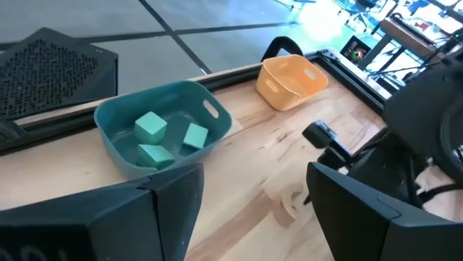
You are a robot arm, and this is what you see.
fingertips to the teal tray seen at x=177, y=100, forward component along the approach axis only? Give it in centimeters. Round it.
25
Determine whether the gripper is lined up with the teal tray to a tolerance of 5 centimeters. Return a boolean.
false
